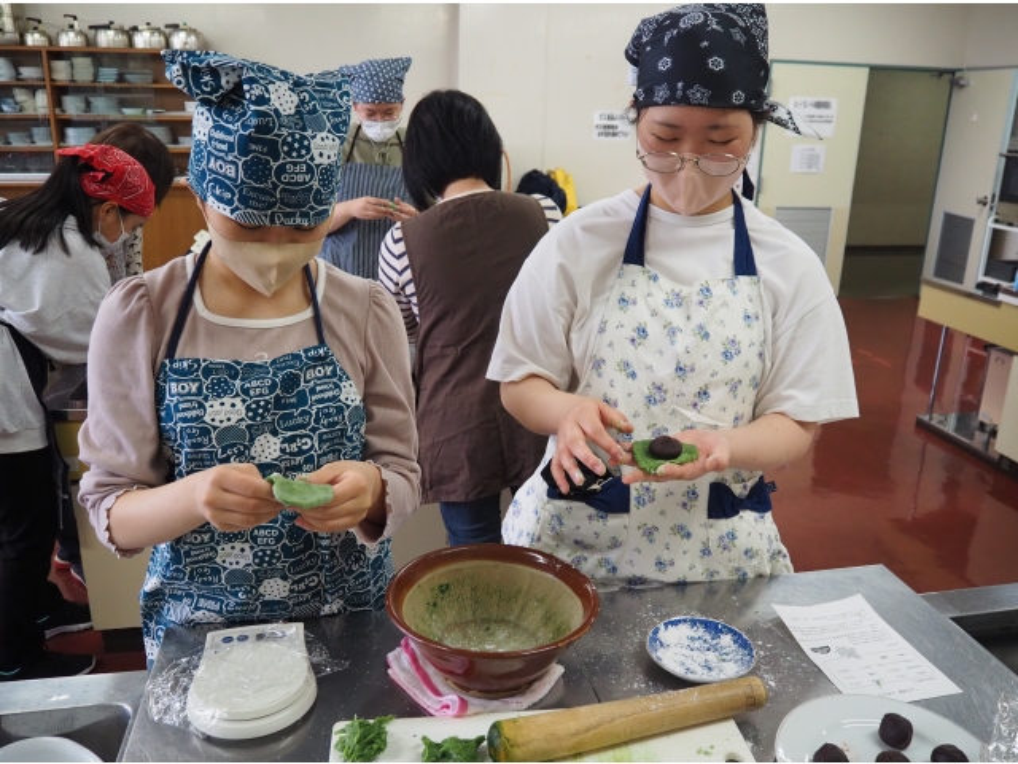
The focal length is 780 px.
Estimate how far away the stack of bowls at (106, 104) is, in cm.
664.1
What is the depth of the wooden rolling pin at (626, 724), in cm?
108.4
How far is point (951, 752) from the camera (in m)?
1.040
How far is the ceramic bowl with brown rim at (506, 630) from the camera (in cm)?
129.6
